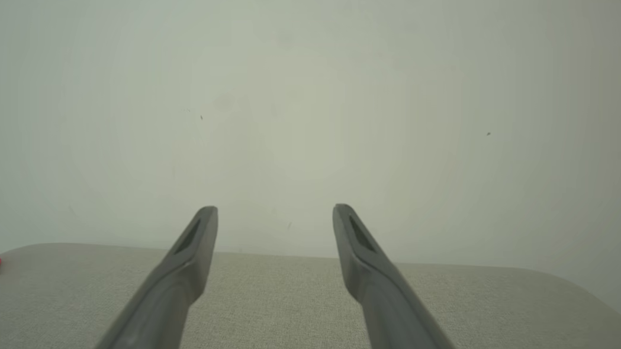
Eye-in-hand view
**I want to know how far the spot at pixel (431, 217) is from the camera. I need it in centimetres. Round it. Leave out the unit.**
61

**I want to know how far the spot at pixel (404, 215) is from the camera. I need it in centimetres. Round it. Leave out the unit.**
62

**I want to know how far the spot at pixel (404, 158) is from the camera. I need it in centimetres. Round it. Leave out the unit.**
60

